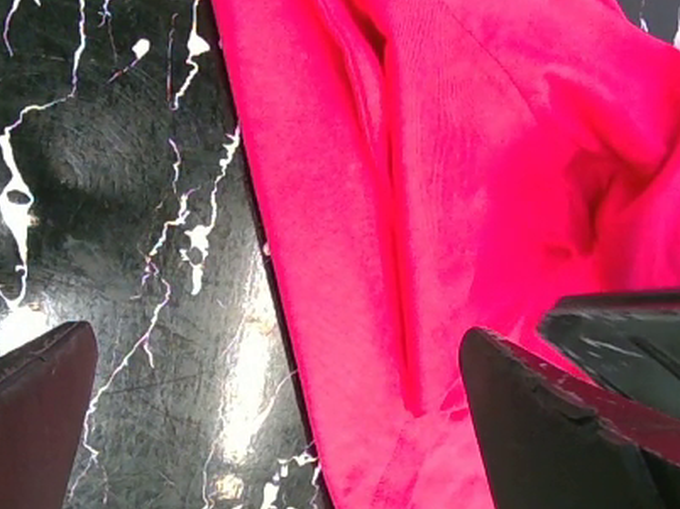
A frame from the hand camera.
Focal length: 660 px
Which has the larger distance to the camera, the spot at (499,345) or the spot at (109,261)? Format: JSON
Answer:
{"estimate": "spot at (109,261)"}
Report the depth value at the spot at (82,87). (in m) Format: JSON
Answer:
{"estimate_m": 0.214}
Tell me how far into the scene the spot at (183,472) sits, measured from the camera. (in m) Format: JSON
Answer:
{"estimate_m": 0.260}
